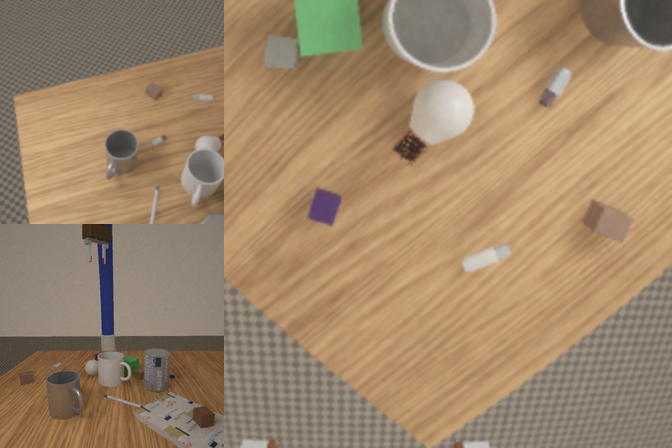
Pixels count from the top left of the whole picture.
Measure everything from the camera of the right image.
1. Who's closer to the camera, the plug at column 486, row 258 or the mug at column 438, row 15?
It looks like the mug is nearer.
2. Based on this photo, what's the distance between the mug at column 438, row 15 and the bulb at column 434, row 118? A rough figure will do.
It's about 10 cm.
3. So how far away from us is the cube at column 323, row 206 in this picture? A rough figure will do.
Depth: 48 cm.
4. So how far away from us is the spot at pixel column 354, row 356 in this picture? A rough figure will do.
57 cm from the camera.
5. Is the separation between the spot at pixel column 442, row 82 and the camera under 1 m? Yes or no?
yes
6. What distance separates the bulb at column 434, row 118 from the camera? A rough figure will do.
It's 45 cm away.
